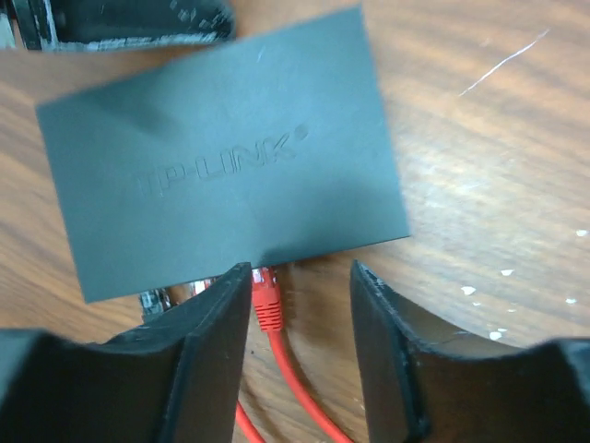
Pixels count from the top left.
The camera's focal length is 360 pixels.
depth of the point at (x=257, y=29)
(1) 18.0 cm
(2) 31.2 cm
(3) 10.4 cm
1
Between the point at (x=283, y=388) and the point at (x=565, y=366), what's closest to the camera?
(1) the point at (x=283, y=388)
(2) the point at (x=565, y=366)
2
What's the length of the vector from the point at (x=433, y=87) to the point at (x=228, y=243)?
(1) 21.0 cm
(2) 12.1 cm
2
